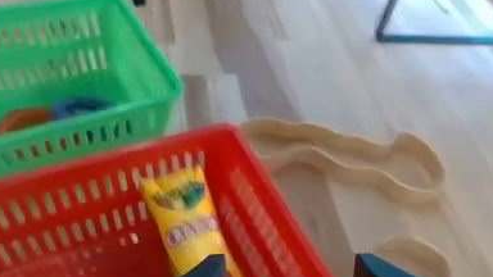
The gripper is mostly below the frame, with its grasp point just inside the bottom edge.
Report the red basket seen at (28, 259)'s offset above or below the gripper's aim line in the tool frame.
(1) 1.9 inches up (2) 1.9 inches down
2
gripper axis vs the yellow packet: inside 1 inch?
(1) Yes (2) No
2
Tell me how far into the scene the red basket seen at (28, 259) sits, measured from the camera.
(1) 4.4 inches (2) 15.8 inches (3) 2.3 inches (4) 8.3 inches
4
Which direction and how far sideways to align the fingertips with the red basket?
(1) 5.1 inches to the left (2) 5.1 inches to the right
1
